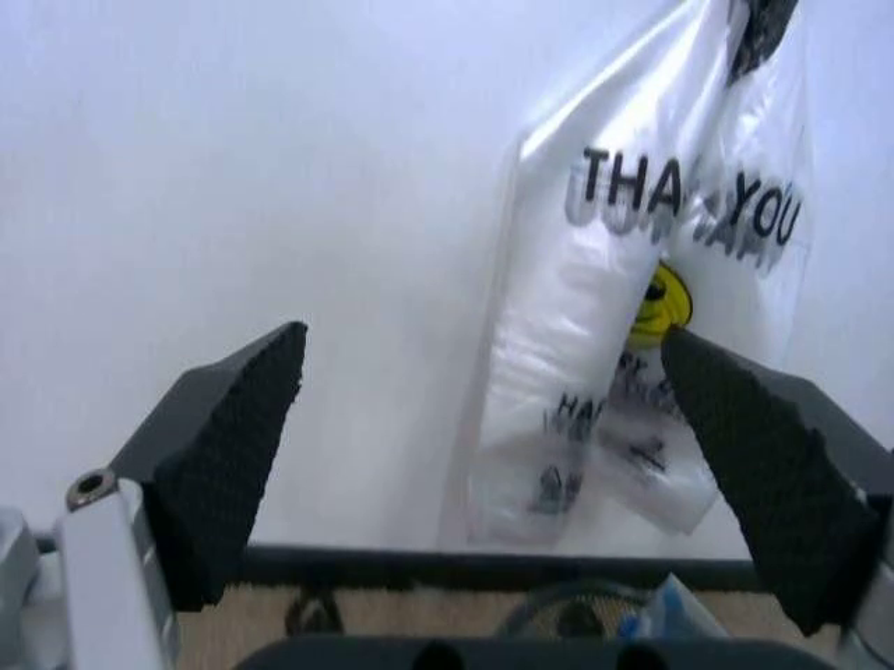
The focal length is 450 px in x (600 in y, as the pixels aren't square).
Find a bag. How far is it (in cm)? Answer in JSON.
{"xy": [601, 168], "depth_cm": 34.5}
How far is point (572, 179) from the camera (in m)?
0.351
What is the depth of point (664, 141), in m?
0.328
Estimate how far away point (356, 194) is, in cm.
35.7
